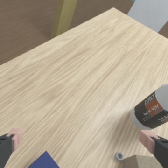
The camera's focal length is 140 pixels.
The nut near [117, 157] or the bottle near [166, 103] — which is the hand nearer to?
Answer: nut
